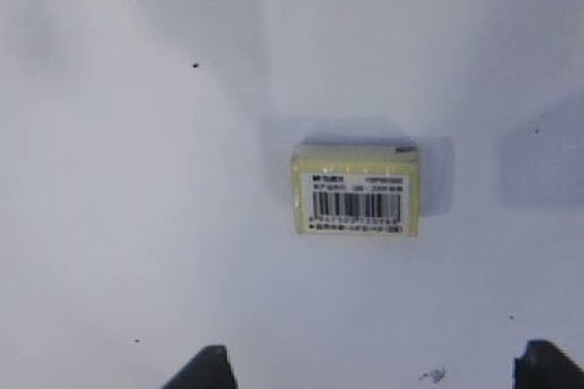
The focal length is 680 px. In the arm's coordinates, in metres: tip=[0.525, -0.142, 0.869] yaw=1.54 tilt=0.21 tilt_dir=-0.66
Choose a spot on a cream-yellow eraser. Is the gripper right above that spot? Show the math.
Cream-yellow eraser: at (353, 190)
Spot straight below the gripper: (394, 191)
Offset right in the picture ≈ -0.011 m
Offset up in the picture ≈ 0.000 m
Picture right, in the arm's axes = (cos(yaw), sin(yaw)) = (cos(1.54), sin(1.54)) = (0.031, 1.000)
Picture up, in the arm's axes = (-sin(yaw), cos(yaw)) = (-1.000, 0.031)
Move = offset right · picture right + offset up · picture up = -0.011 · (0.031, 1.000) + 0.000 · (-1.000, 0.031) = (0.000, -0.011) m
Target = tip + move = (0.525, -0.142) + (0.000, -0.011) = (0.525, -0.153) m
Length of the move = √(0.000² + (-0.011)²) = 0.011 m
Lined up (within 0.02 m)? 0.011 < 0.02, so yes
